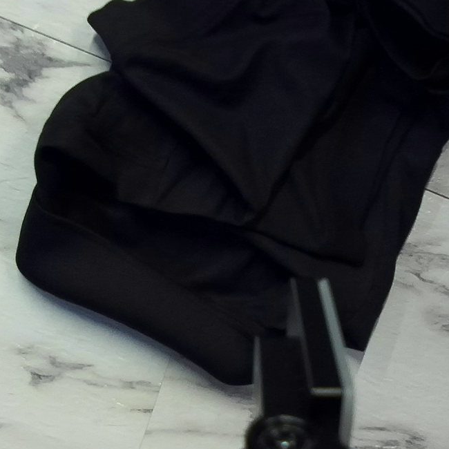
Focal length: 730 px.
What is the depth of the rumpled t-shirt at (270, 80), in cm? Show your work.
True span ~ 23.4 cm
Endpoints: (116, 0), (434, 166)
Span in the image = sqrt((434 - 116)**2 + (166 - 0)**2) = 359 px
Distance = focal length * true span / span in the image = 730 * 23.4 / 359 = 47.6 cm
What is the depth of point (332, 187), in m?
0.478
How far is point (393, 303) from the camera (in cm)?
52.5
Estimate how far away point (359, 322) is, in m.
0.494
